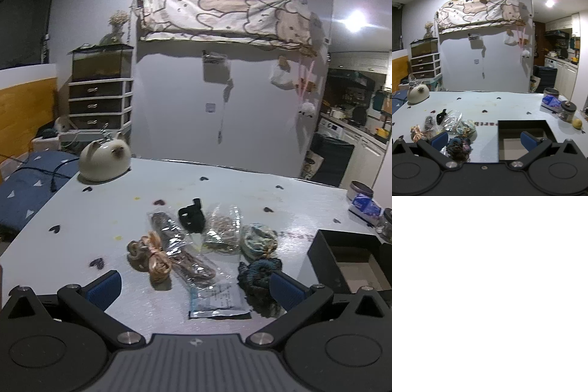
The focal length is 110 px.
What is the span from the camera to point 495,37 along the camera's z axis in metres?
1.142

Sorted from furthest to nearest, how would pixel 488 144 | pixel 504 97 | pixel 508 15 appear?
pixel 508 15, pixel 504 97, pixel 488 144

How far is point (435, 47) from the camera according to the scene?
112.9 cm

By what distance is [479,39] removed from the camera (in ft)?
3.810

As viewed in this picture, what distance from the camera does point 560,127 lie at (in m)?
0.446

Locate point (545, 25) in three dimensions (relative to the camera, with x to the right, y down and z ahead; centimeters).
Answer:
(169.4, -224.4, 258.2)

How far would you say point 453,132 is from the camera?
424 mm

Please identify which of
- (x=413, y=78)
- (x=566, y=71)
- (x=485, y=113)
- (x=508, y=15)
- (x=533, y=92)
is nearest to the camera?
(x=485, y=113)

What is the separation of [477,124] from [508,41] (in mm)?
1050

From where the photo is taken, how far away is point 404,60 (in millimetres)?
1186

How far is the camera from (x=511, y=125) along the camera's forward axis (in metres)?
0.411

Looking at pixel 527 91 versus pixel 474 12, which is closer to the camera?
pixel 474 12

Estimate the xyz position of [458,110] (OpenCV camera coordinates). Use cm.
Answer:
(-16.9, 6.5, 58.6)

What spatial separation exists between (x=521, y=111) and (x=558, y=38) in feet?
10.740

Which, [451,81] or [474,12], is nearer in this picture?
[474,12]

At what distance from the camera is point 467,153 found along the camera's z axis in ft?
1.078

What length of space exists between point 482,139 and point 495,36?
112.7 centimetres

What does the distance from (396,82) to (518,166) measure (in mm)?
1577

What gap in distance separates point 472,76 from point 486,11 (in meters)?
0.830

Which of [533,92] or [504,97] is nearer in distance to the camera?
[504,97]

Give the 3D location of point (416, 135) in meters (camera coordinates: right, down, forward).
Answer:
(-0.285, 0.142, 0.352)

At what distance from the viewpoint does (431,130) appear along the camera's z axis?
40.7 centimetres

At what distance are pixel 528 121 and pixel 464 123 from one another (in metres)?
0.246
